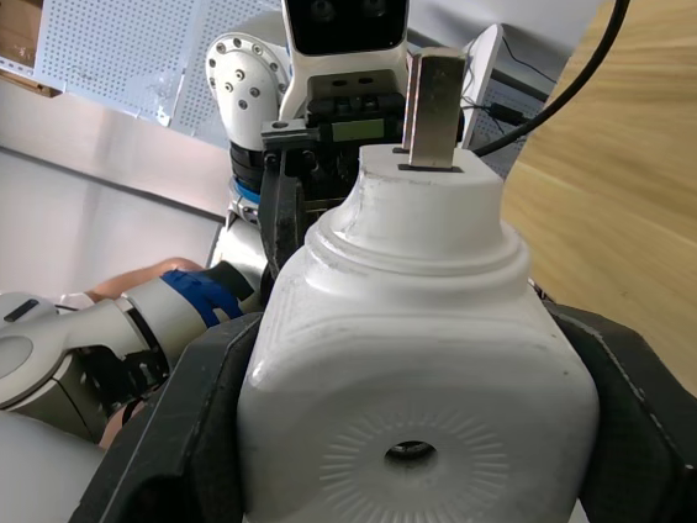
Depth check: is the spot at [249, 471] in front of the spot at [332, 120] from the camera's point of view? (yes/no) Yes.
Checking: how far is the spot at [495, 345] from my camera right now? 0.066 metres.
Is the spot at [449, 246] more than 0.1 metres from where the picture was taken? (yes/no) No.
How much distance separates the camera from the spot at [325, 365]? 0.065 metres.
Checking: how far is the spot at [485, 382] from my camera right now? 0.067 metres.
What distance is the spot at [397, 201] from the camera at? 0.070 metres.
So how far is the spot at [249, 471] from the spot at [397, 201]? 0.047 metres.
